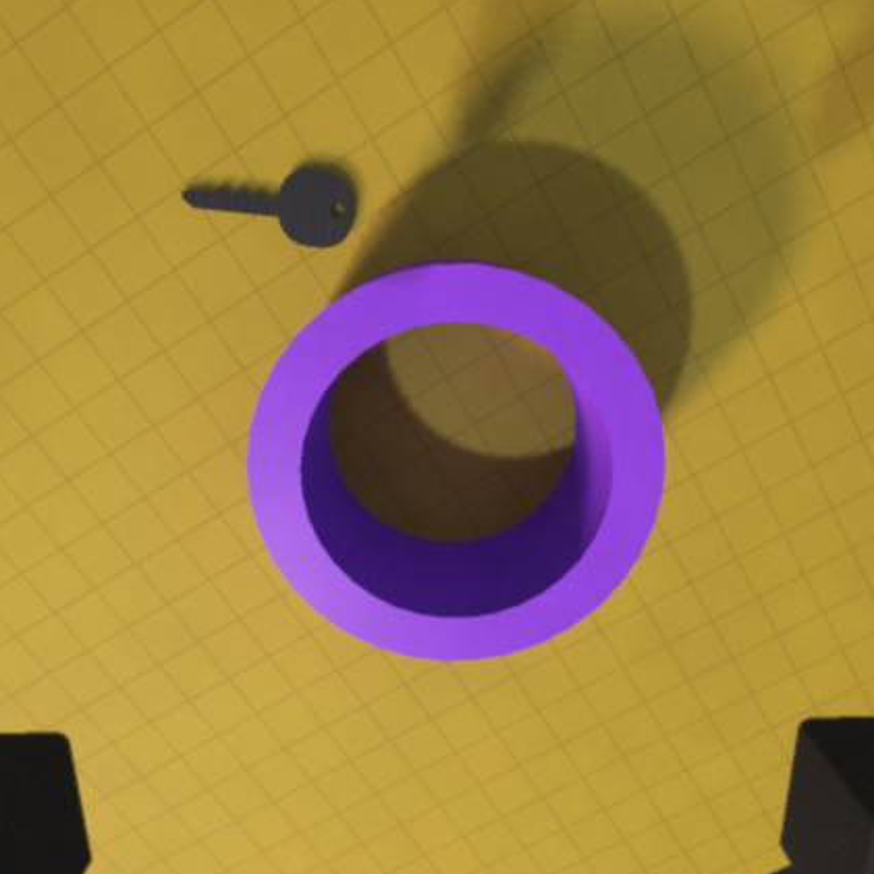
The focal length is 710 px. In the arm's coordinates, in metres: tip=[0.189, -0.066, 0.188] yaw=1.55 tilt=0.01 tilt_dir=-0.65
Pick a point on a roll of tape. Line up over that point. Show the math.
Roll of tape: pixel (474, 576)
Where the gripper would land: (436, 444)
Offset right in the picture ~ 0.011 m
Offset up in the picture ~ -0.033 m
Picture right, in the arm's axes = (cos(yaw), sin(yaw)) = (cos(1.55), sin(1.55)) = (0.021, 1.000)
Picture up, in the arm's axes = (-sin(yaw), cos(yaw)) = (-1.000, 0.021)
Move = offset right * picture right + offset up * picture up = 0.011 * (0.021, 1.000) + (-0.033) * (-1.000, 0.021) = (0.033, 0.010) m
Target = tip + move = (0.189, -0.066) + (0.033, 0.010) = (0.222, -0.056) m
Distance to move = sqrt(0.033**2 + 0.010**2) = 0.034 m
Lined up before moving (within 0.02 m)? 0.034 >= 0.02, so no
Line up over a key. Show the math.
Key: pixel (291, 206)
Where the gripper would land: (436, 444)
Offset right in the picture ~ -0.039 m
Offset up in the picture ~ 0.069 m
Picture right, in the arm's axes = (cos(yaw), sin(yaw)) = (cos(1.55), sin(1.55)) = (0.021, 1.000)
Picture up, in the arm's axes = (-sin(yaw), cos(yaw)) = (-1.000, 0.021)
Move = offset right * picture right + offset up * picture up = -0.039 * (0.021, 1.000) + 0.069 * (-1.000, 0.021) = (-0.070, -0.038) m
Target = tip + move = (0.189, -0.066) + (-0.070, -0.038) = (0.119, -0.104) m
Distance to move = sqrt((-0.070)**2 + (-0.038)**2) = 0.080 m
Lined up before moving (within 0.02 m)? 0.080 >= 0.02, so no
